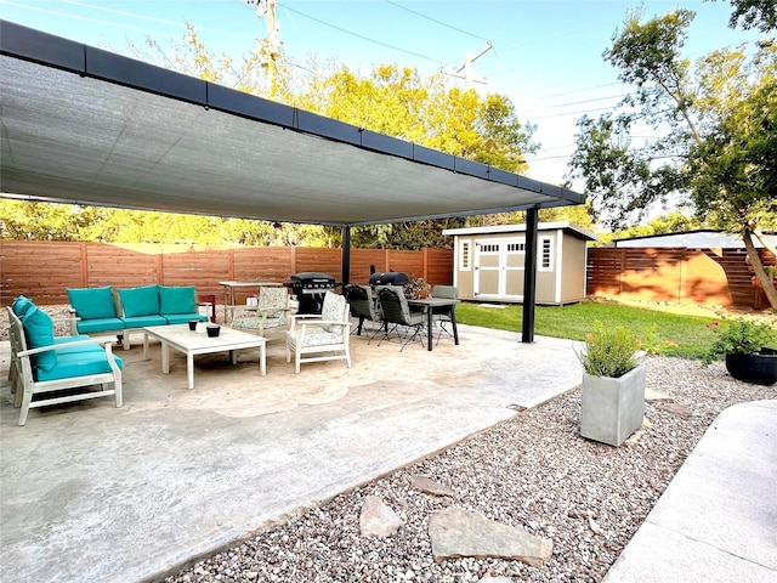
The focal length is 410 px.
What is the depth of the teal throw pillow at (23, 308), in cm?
385.4
